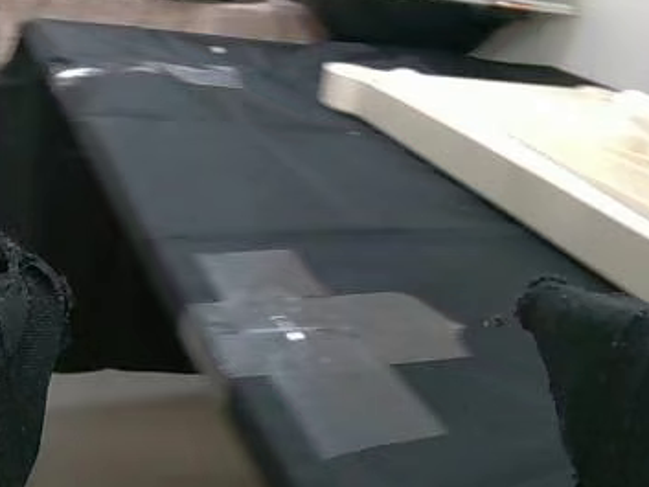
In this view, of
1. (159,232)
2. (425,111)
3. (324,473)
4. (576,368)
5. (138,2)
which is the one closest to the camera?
(576,368)

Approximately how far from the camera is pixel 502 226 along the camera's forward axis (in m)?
0.520

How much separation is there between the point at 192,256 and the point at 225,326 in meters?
0.066

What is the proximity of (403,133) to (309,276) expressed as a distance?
0.289m

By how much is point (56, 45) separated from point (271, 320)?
20.36 inches

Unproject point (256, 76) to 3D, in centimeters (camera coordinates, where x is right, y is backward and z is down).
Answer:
(-7.1, -76.1, -17.3)

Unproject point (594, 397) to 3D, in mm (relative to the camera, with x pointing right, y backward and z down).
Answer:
(31, -90, 18)

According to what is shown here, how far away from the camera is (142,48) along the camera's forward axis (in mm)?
782

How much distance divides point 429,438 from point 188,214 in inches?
8.09

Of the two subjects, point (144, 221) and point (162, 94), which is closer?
point (144, 221)

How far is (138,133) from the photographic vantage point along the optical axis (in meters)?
0.543

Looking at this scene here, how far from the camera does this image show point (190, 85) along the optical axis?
0.681m

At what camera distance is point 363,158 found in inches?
23.30

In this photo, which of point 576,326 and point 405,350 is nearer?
point 576,326

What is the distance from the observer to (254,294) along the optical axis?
0.367 meters

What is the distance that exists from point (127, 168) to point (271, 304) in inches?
6.85

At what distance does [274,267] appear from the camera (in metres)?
0.396

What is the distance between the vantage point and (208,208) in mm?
445

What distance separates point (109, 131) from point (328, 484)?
36.0 cm

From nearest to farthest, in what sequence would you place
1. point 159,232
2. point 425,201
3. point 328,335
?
point 328,335 → point 159,232 → point 425,201

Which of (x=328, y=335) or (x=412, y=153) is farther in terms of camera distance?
(x=412, y=153)

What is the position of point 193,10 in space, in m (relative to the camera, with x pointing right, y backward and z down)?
(-0.220, -1.224, -0.394)

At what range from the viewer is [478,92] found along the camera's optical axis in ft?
2.335
